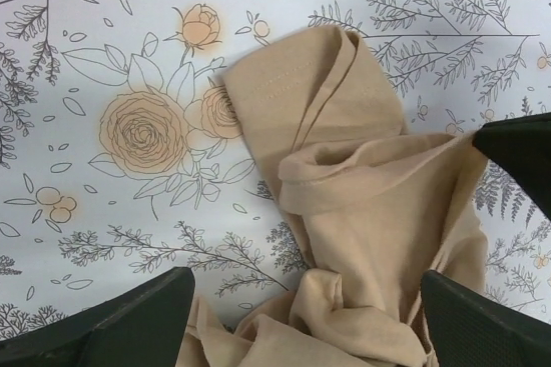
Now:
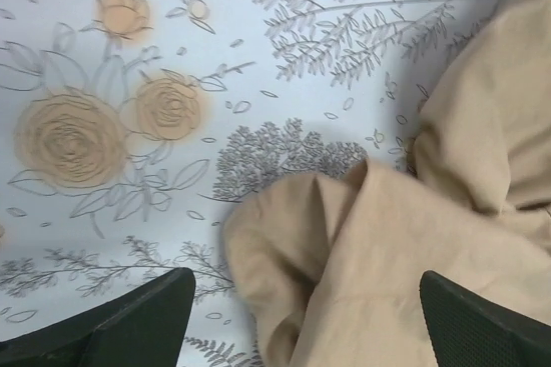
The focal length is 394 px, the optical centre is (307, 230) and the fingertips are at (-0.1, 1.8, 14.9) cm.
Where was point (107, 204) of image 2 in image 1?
[165, 190]
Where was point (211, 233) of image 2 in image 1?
[252, 227]
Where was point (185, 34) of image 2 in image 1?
[248, 49]
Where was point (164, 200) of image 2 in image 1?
[214, 192]
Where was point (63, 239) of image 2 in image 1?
[125, 217]
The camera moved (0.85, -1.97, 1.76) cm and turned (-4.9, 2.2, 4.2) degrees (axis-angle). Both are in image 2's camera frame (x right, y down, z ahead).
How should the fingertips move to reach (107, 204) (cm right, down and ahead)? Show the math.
In image 1: (165, 190)
Lens distortion: small
With the camera's turn undone = (165, 190) rotated by (4.9, -2.2, -4.2) degrees = (142, 166)
Parallax in y = 166 - 204 = -38 px
Pixels from centre = 166 - 230 = -64 px
Depth = (focal length * move down - pixels from centre * move ahead) / parallax = (394 * (-1.97) - (-64) * 1.76) / (-38) = (-776.18 - (-112.64)) / (-38) = -663.54 / (-38) = 17.5 cm
Right of the camera = (x - centre x) * depth / focal length = (107 - 307) * 17.5 / 394 = -8.9 cm
Down from the camera = (y - centre y) * depth / focal length = (204 - 230) * 17.5 / 394 = -1.2 cm
Offset = (right, down, depth) - fingertips = (-8.9, -1.2, 17.5) - (-0.1, 1.8, 14.9) = (-8.8, -3.0, 2.6) cm
Between the fingers? no
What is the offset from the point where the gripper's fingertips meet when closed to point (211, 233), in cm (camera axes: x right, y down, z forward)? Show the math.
In image 1: (252, 227)
Lens distortion: small
With the camera's turn undone = (252, 227) rotated by (4.9, -2.2, -4.2) degrees = (235, 198)
Parallax in y = 198 - 233 = -35 px
Pixels from centre = 198 - 230 = -32 px
Depth = (focal length * move down - pixels from centre * move ahead) / parallax = (394 * (-1.97) - (-32) * 1.76) / (-35) = (-776.18 - (-56.32)) / (-35) = -719.86 / (-35) = 20.6 cm
Right of the camera = (x - centre x) * depth / focal length = (211 - 307) * 20.6 / 394 = -5.0 cm
Down from the camera = (y - centre y) * depth / focal length = (233 - 230) * 20.6 / 394 = 0.2 cm
Offset = (right, down, depth) - fingertips = (-5.0, 0.2, 20.6) - (-0.1, 1.8, 14.9) = (-4.9, -1.6, 5.7) cm
Between the fingers? no
